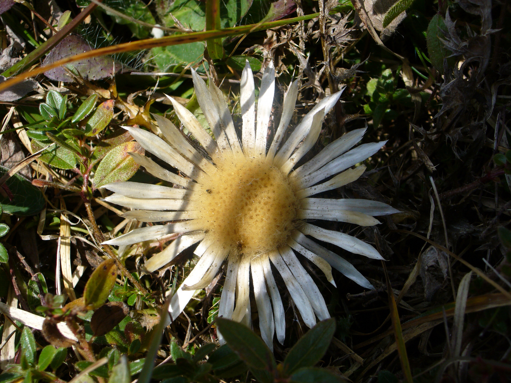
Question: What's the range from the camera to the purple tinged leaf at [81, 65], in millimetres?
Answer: Around 159 millimetres.

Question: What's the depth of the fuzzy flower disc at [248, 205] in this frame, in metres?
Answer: The camera is 0.140 metres from the fuzzy flower disc at [248, 205].

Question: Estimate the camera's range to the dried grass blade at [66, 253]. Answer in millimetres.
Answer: The depth is 157 millimetres.

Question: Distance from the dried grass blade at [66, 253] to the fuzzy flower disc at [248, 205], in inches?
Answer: Somewhere around 2.6 inches.

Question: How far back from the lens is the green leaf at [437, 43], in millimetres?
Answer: That's 140 millimetres.

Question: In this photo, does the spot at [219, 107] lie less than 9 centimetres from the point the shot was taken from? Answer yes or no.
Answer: No

